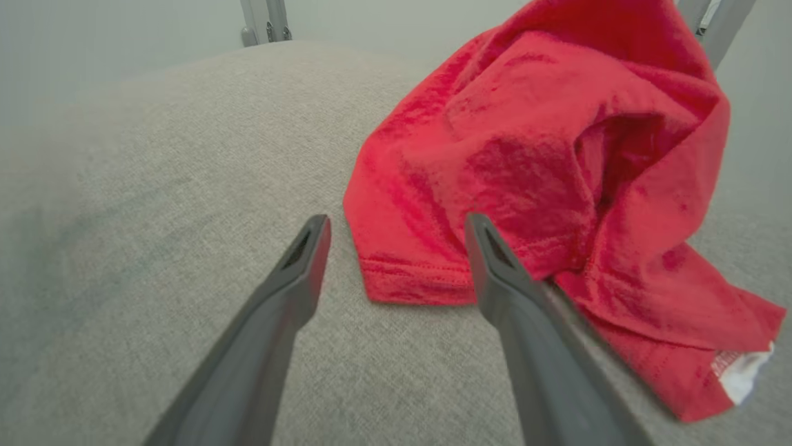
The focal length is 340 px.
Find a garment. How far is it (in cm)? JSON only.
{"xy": [555, 134], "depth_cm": 13.3}
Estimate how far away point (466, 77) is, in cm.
22.0
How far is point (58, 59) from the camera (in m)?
0.76
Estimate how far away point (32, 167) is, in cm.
28.0
